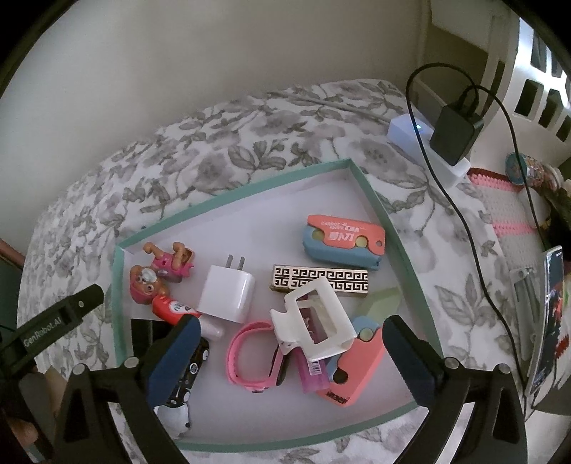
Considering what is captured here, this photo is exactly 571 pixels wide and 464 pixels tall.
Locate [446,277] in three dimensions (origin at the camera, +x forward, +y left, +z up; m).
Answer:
(0.172, -0.151, -0.025)

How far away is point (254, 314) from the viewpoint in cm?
18.5

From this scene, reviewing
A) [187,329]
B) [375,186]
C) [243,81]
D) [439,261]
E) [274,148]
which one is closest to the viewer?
[187,329]

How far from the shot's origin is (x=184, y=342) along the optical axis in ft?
0.274

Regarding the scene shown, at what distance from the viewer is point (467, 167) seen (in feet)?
0.610

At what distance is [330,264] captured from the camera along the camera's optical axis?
0.192 metres

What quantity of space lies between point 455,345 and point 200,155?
1.272ft

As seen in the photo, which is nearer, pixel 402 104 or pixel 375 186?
pixel 375 186

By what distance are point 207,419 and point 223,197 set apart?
0.721 feet

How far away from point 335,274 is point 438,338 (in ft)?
0.326

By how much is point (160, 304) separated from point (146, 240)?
0.095 meters

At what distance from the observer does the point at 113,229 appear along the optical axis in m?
0.253

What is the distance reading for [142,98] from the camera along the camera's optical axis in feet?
1.018

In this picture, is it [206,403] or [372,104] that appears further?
[372,104]

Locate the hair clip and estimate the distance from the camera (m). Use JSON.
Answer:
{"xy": [314, 321], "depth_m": 0.144}

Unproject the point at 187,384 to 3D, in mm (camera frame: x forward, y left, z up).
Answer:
(141, 83, -108)

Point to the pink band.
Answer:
[249,356]

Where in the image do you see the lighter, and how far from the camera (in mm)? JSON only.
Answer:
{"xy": [314, 375], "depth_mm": 132}

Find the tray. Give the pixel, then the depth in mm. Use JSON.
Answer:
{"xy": [228, 200], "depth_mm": 214}

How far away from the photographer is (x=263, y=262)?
0.663ft

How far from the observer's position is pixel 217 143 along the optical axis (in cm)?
28.7
